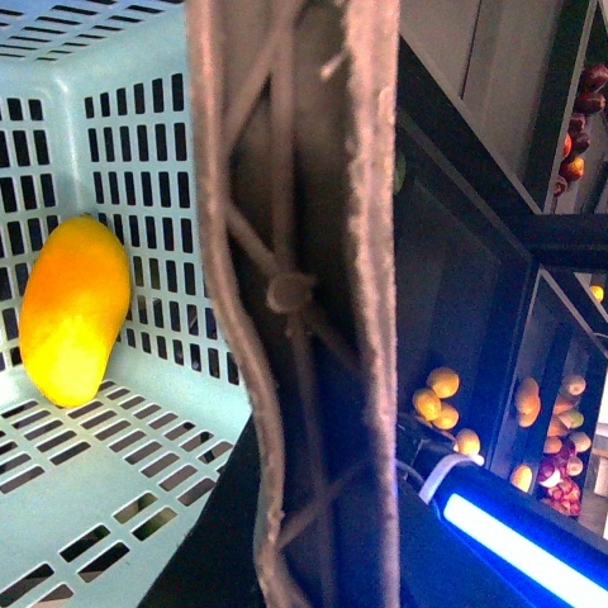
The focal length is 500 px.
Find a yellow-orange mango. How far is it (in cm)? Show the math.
Pixel: (76, 308)
Opposite edges: (42, 393), (103, 225)
Span in pixels = sqrt((103 - 42)^2 + (393 - 225)^2) = 179 px
Actual span: about 10.8 cm
Distance from the camera = focal length * actual span / span in pixels = 500 * 10.8 / 179 = 30.2 cm
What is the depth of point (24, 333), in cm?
28.8
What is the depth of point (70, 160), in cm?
31.3
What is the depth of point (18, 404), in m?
0.317
